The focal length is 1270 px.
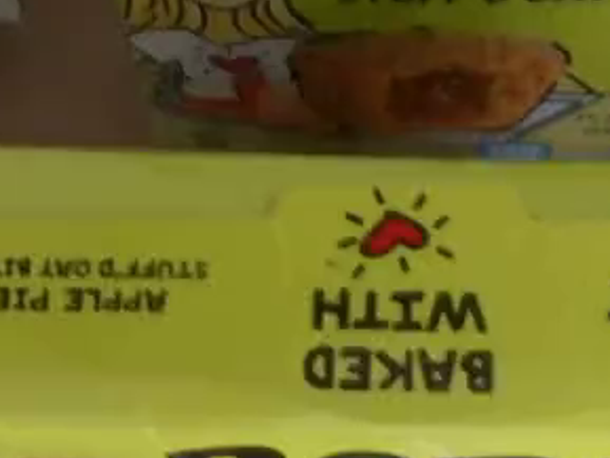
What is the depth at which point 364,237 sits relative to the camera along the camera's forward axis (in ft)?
0.664

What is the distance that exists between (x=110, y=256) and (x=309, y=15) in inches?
4.31

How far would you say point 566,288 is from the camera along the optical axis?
0.653 feet

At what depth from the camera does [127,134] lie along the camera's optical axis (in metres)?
0.373

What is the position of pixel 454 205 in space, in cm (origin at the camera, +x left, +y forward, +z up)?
(-2.3, 20.4, 0.4)

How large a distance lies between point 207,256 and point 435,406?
0.042m

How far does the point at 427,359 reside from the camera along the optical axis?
19.6 cm

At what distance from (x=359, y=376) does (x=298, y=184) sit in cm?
3.3

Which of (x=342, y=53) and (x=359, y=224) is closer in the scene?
(x=359, y=224)

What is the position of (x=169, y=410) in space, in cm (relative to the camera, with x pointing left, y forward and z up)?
(2.1, 19.5, -2.8)

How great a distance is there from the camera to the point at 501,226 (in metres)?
0.203

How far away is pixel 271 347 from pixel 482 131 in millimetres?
158

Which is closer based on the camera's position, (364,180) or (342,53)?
(364,180)

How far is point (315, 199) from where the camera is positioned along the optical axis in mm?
205

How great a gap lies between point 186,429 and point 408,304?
0.130 feet

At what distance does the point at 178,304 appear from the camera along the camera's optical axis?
0.653ft

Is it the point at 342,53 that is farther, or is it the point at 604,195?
the point at 342,53

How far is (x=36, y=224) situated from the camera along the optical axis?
0.670ft

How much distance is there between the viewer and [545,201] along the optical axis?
20.4cm

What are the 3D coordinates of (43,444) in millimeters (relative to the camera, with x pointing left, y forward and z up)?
(42, 202, -35)
